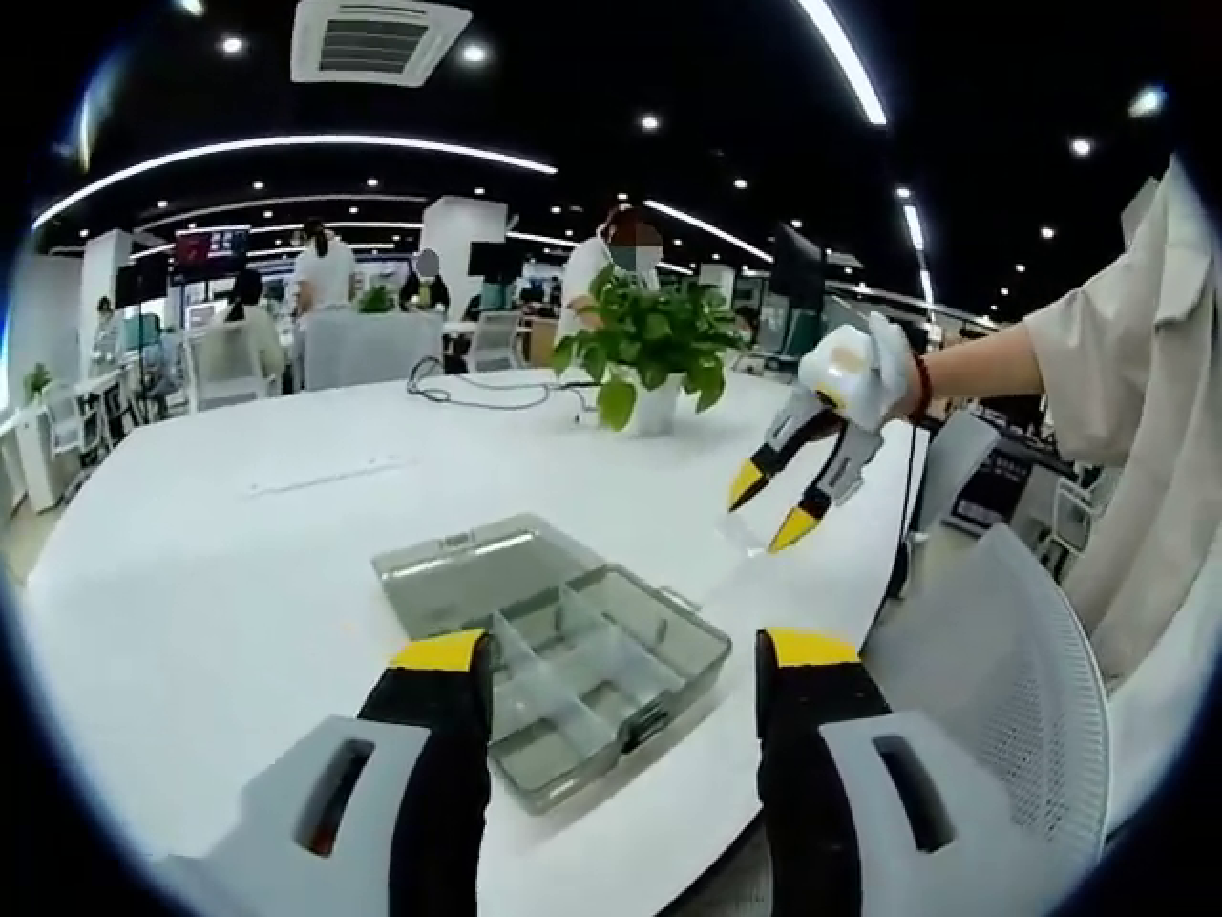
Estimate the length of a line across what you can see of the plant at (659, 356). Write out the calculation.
True span ≈ 27.2 cm
Opposite edges: (585, 329), (724, 381)
Apparent span = √((724 - 585)² + (381 - 329)²) = 148 px
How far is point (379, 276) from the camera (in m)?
4.734
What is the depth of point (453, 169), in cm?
400.6
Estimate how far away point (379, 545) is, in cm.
34.0
